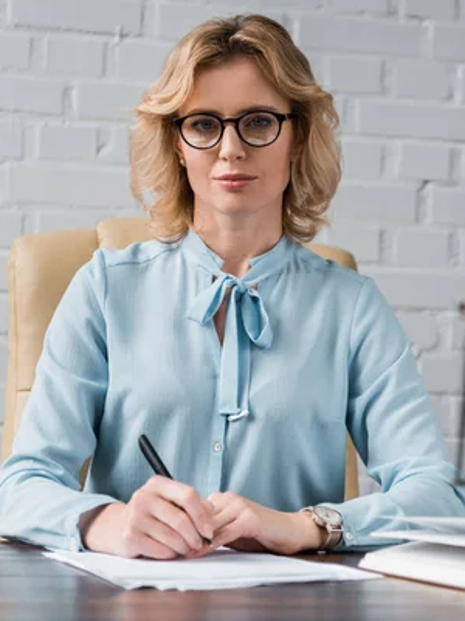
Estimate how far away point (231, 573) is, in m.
2.007
